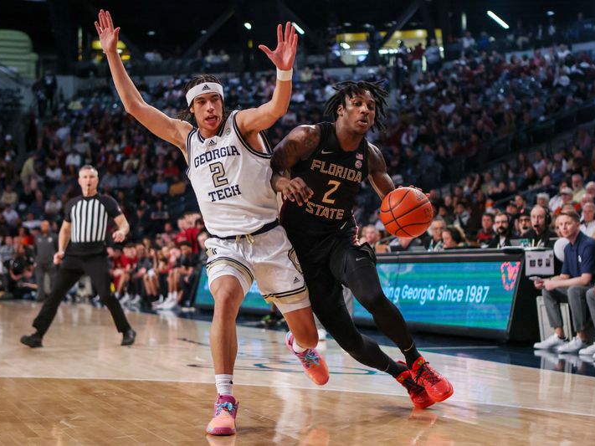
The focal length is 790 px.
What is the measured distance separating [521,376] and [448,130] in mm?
14066

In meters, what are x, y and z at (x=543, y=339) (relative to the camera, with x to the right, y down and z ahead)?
(2.66, 1.26, 8.55)

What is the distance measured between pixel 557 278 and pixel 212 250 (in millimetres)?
4748

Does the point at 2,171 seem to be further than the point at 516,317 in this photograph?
Yes

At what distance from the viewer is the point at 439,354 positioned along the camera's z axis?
25.9 feet

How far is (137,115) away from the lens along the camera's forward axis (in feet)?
16.4

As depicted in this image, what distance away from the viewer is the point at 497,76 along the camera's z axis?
21.0 meters

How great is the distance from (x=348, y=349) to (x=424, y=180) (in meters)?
13.4

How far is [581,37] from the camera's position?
22496 mm

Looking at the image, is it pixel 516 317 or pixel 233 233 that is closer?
pixel 233 233

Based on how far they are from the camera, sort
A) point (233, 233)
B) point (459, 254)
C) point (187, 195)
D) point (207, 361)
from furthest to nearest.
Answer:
1. point (187, 195)
2. point (459, 254)
3. point (207, 361)
4. point (233, 233)

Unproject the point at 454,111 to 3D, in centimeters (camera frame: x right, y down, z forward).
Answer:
(404, -286, 2030)

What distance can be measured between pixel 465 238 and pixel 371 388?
579 centimetres

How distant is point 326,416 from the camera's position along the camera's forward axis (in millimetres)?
4662

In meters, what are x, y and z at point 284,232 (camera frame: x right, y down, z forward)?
(-0.08, 0.06, 4.87)

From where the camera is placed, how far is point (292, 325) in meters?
4.93

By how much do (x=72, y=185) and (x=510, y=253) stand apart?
1631cm

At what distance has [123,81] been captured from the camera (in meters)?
5.02

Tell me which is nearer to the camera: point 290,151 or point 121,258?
point 290,151

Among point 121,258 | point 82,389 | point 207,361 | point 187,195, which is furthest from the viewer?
point 187,195

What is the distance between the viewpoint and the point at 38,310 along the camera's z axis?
14750mm

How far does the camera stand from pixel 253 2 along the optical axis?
2920 centimetres

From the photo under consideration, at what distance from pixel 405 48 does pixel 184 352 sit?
20062mm
